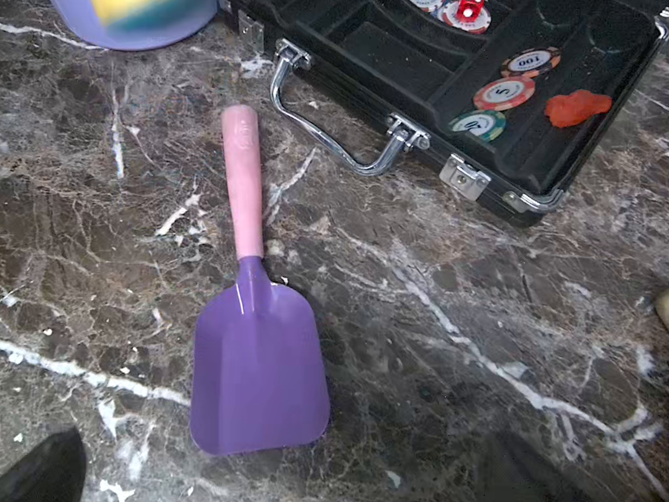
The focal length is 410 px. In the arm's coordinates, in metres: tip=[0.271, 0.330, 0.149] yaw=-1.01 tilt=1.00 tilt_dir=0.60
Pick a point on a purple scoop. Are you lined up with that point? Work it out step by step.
Purple scoop: pixel (258, 371)
Where the gripper would land, going straight down: (291, 464)
Gap right in the picture ≈ -0.018 m
Gap up in the picture ≈ 0.042 m
Picture right, in the arm's axes = (cos(yaw), sin(yaw)) = (cos(-1.01), sin(-1.01)) = (0.532, -0.847)
Picture up, in the arm's axes = (-sin(yaw), cos(yaw)) = (0.847, 0.532)
Move = gap right * picture right + gap up * picture up = -0.018 * (0.532, -0.847) + 0.042 * (0.847, 0.532) = (0.026, 0.038) m
Target = tip + move = (0.271, 0.330) + (0.026, 0.038) = (0.297, 0.368) m
Length of the move = sqrt(0.026^2 + 0.038^2) = 0.046 m
Lined up (within 0.02 m)? 0.046 >= 0.02, so no
